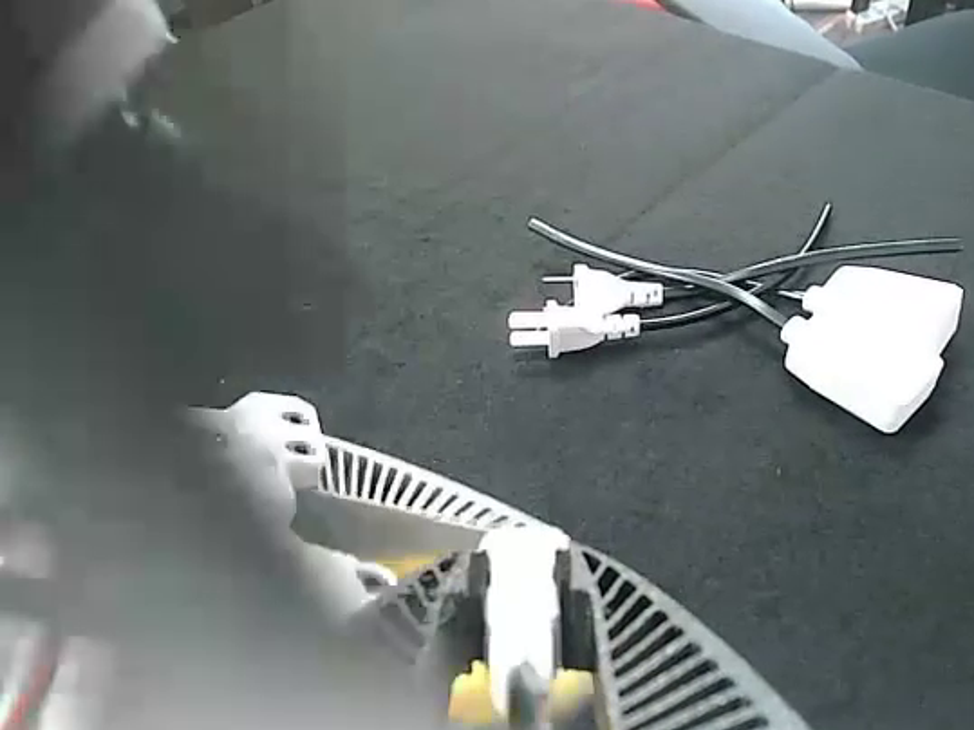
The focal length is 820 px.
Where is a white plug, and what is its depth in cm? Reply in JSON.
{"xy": [564, 329], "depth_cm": 30.9}
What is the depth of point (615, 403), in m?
0.29
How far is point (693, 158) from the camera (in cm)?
37.2
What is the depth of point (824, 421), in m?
0.28
